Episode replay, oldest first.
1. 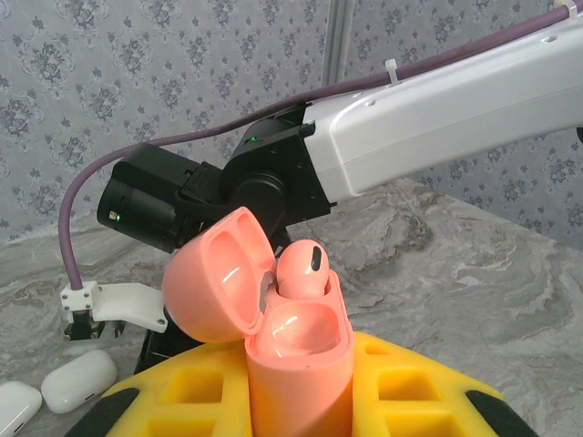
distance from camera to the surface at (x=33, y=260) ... 48 cm
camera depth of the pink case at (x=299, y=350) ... 7 cm
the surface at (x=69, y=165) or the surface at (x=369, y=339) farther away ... the surface at (x=69, y=165)
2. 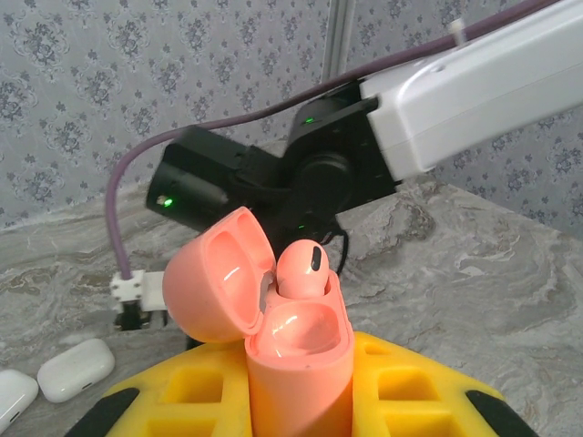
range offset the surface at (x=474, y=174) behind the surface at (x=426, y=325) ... 33 cm
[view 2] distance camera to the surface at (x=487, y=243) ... 57 cm
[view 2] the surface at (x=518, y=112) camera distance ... 19 cm
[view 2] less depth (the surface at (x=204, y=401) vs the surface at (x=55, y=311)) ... the surface at (x=204, y=401)
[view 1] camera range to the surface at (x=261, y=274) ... 9 cm
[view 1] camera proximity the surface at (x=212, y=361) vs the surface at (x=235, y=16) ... the surface at (x=212, y=361)
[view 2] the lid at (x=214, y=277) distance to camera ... 6 cm
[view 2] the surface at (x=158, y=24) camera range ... 56 cm
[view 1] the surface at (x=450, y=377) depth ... 7 cm
